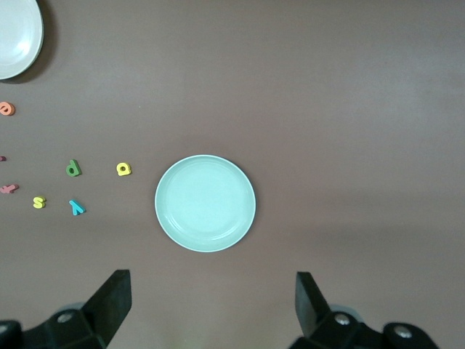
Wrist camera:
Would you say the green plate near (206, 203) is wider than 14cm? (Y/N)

Y

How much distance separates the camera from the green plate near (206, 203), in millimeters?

About 572mm from the camera.

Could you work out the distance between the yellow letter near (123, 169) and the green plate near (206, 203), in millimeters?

About 183mm, straight-line.

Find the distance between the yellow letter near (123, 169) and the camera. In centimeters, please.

The depth is 57.2cm.

